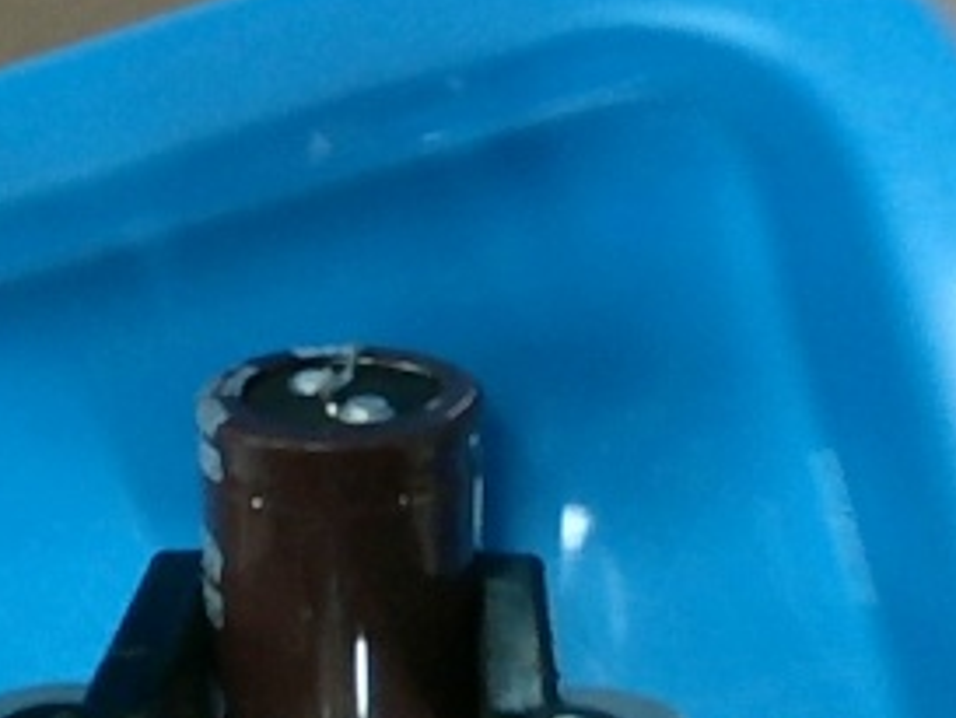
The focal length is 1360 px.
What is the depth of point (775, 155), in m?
0.149
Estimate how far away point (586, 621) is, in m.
0.171
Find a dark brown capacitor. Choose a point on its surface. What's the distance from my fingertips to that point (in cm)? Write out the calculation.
Where the fingertips would meet: at (342, 682), depth ~ 16.4 cm
Dark brown capacitor: at (334, 450), depth ~ 12.9 cm
Forward = object depth - fingertip depth = 12.9 - 16.4 = -3.5 cm
Right of the fingertips ~ 0.1 cm
Down from the fingertips ~ -3.5 cm
Distance = sqrt(forward**2 + right**2 + down**2) = sqrt((-3.5)**2 + 0.1**2 + (-3.5)**2) = 5.0 cm
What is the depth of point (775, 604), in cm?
16.6
